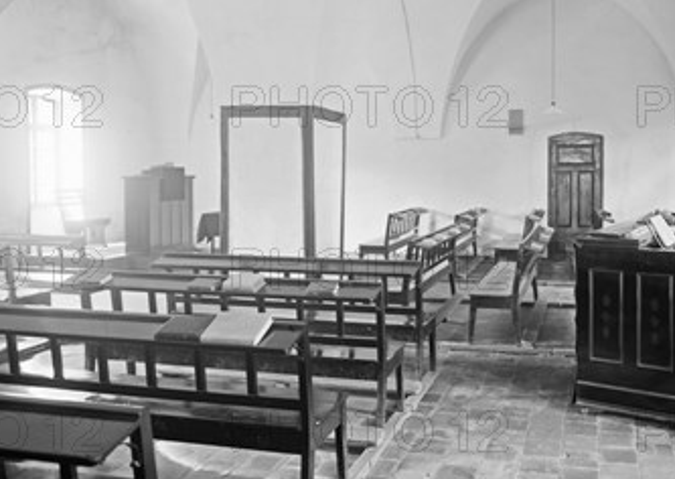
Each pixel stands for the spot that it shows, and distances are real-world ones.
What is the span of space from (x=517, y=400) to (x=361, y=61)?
28.2ft

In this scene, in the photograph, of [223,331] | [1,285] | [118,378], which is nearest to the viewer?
[223,331]

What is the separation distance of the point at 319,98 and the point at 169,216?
5.44m

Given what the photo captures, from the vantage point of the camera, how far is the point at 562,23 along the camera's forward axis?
36.9 feet

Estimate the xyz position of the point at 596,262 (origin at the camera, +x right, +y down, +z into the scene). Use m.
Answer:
(1.83, 0.17, 4.30)

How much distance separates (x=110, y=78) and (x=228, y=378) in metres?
8.97

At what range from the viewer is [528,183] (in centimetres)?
1211

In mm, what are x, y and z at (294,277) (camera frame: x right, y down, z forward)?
(-360, 326, 5937)

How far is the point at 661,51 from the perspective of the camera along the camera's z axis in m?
10.7

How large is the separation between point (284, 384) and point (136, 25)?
31.9 ft

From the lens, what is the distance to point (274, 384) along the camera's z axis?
4240mm

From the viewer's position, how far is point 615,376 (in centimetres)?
434

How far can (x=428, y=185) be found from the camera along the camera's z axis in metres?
12.9

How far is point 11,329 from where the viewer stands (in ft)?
9.79

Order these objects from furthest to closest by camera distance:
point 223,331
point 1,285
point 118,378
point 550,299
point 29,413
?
point 550,299
point 1,285
point 118,378
point 223,331
point 29,413

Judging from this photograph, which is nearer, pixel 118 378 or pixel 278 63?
pixel 118 378

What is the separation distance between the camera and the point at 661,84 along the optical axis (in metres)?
10.8

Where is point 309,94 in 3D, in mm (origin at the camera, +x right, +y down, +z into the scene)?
(-239, -1298, 5677)

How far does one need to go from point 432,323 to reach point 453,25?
278 inches

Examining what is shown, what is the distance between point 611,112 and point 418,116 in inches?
146

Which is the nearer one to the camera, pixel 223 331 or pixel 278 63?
pixel 223 331

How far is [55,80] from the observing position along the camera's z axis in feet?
36.7
